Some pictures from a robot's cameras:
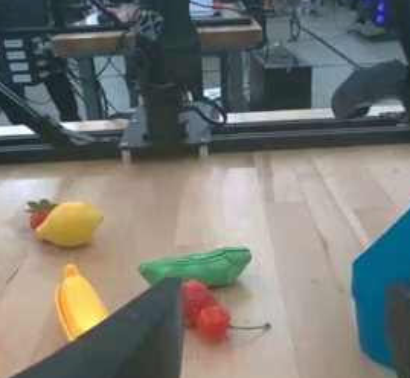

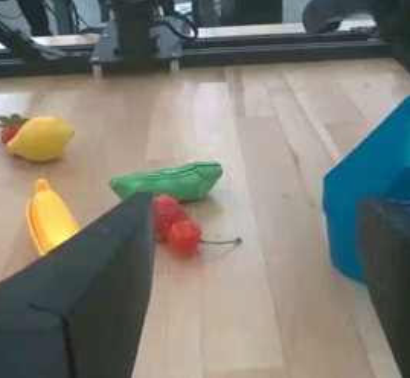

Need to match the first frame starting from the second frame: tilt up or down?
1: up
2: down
1: up
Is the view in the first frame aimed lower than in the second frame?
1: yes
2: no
2: no
